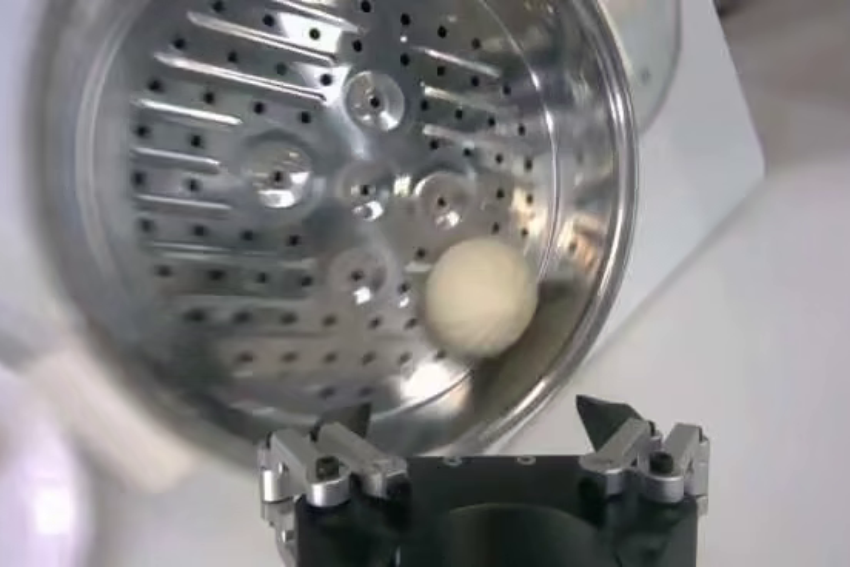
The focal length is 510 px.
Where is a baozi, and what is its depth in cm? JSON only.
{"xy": [481, 296], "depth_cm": 31.6}
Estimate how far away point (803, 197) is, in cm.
64.4
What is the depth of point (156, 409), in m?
0.220
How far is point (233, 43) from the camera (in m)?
0.262
